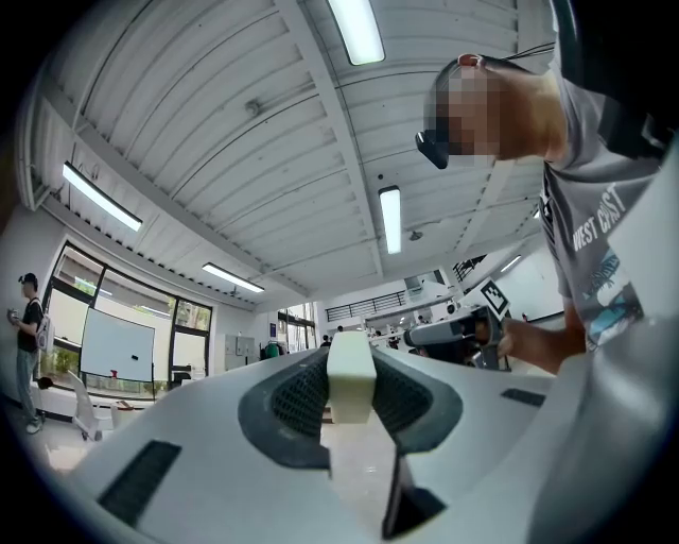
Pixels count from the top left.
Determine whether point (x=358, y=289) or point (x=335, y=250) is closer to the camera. Point (x=335, y=250) is in front.
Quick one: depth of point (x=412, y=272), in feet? I'd say 11.7 ft.
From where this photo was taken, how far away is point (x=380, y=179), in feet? Roughly 5.4 ft.
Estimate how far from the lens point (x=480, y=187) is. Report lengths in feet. Approximately 5.9 ft.
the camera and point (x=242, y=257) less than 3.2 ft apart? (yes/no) No
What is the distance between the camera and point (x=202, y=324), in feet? I'd estimate 10.1 ft.
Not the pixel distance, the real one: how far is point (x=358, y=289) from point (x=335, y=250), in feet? About 4.7 ft, straight-line.
